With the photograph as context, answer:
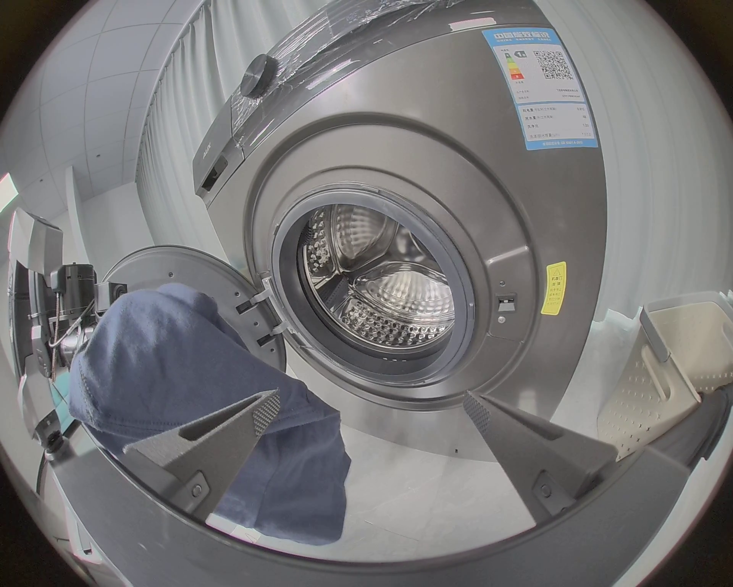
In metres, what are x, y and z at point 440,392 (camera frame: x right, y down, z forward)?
(0.116, 0.158, 0.284)

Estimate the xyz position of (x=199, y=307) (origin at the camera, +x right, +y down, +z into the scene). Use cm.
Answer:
(-12.5, 1.1, 12.0)

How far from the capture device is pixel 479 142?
0.12 metres

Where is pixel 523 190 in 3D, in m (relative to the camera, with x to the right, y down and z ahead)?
(0.124, -0.081, 0.122)

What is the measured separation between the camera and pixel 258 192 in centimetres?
25.4

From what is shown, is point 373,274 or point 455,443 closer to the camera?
point 455,443

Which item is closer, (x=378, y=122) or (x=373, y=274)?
(x=378, y=122)

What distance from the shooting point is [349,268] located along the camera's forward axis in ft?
2.09

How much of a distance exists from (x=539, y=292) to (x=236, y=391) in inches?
10.69

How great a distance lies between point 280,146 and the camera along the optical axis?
194 mm

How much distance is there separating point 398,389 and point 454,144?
14.16 inches

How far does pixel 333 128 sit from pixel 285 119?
0.214ft

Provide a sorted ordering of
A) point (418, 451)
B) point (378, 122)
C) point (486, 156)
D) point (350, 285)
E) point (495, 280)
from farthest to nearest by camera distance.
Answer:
point (350, 285) → point (418, 451) → point (495, 280) → point (378, 122) → point (486, 156)

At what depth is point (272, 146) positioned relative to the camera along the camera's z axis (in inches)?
7.72

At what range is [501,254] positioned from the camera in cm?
16.0

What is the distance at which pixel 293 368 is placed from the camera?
493mm

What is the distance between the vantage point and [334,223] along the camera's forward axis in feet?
1.92

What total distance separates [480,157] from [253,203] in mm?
307

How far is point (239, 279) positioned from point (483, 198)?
390mm

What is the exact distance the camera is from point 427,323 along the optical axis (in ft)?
1.88

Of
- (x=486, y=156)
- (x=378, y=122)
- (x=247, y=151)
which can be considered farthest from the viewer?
(x=247, y=151)

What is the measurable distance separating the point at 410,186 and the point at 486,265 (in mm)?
104

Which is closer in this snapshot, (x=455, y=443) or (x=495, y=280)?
(x=495, y=280)
